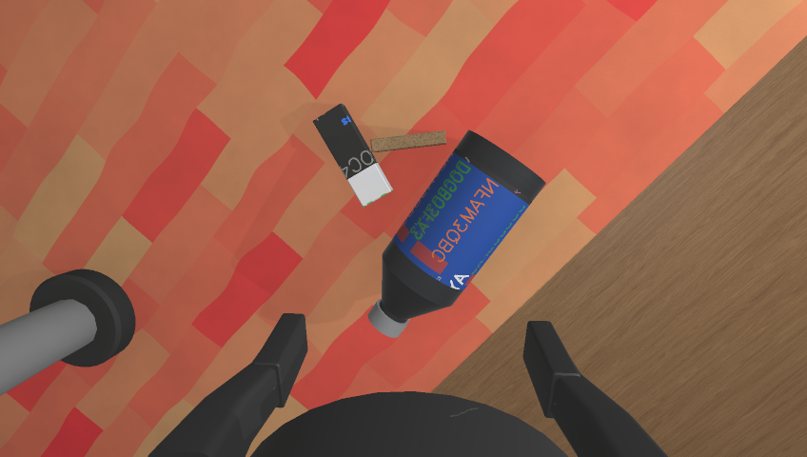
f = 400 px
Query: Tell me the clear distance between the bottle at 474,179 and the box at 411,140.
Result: about 0.007 m
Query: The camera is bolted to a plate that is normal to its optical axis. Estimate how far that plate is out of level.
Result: about 12°
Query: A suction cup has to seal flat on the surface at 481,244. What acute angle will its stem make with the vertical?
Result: about 32°
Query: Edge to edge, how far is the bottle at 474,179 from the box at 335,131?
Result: about 0.025 m
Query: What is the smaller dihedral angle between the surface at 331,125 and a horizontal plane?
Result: about 0°
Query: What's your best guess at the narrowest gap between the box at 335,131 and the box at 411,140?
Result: about 0.005 m
